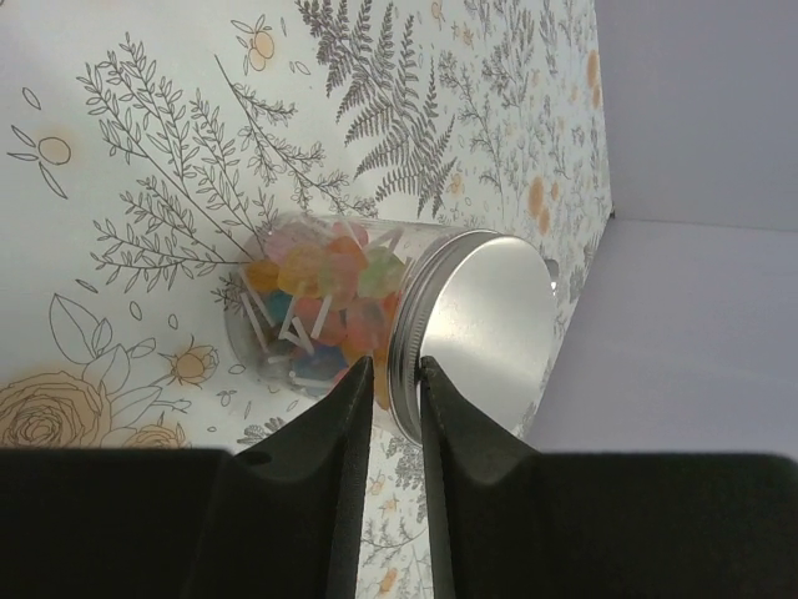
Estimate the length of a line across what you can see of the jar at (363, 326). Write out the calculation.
Real span: about 13.9 cm
Edges: (226, 312), (551, 346)
Span in the image = sqrt((551 - 226)^2 + (346 - 312)^2) = 327 px
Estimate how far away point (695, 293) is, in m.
0.67
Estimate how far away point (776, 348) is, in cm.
59.2
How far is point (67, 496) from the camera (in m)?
0.03
